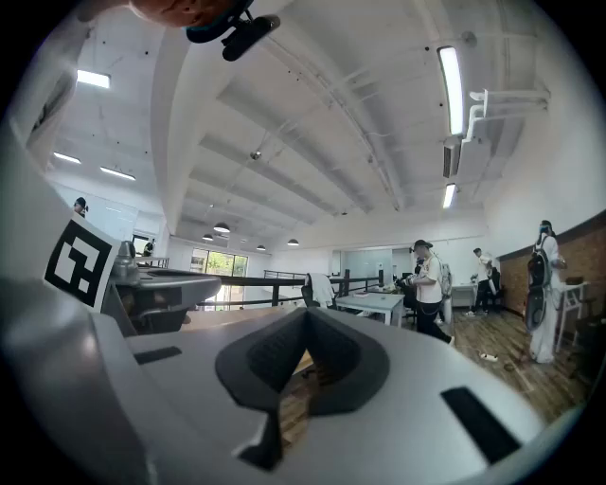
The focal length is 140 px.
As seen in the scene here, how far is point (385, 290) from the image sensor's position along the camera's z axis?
2846mm

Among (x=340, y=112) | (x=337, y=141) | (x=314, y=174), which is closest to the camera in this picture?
(x=340, y=112)

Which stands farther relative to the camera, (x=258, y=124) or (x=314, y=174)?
(x=314, y=174)

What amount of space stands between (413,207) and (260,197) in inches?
212.61

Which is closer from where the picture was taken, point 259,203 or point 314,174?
point 314,174

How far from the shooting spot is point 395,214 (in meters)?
4.54

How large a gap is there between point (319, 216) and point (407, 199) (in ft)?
11.80

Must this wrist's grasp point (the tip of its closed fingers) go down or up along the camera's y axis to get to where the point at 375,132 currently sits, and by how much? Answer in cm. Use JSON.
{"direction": "up", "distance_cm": 191.5}

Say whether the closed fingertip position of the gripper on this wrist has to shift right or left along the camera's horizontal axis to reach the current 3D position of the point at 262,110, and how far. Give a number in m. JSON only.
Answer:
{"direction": "left", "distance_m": 0.737}

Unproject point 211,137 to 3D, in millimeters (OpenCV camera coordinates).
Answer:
(-2080, -2222, 2416)

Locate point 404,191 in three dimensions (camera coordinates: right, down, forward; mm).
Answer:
(2762, -1320, 3450)

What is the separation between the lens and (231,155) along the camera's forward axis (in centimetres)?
292.2

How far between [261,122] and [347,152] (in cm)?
180.6

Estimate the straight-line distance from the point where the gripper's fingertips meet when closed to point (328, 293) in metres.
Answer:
1.59

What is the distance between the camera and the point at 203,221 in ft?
18.86

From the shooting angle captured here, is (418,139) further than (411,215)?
No

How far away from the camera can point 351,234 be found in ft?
17.62

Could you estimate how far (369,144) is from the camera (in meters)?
2.20

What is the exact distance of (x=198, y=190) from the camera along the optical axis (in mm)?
4282

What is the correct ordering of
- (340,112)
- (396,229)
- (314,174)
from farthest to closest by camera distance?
(396,229) → (314,174) → (340,112)

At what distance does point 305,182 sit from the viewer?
13.432 feet

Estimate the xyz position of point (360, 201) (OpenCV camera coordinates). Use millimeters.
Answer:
(1843, -1283, 4632)

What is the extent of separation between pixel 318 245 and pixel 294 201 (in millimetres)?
2138

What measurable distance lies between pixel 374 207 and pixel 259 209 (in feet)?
14.88

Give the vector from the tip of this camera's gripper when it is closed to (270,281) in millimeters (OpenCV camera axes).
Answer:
(-362, 389, 1304)

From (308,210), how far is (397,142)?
420.8 cm

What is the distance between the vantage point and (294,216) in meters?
5.94
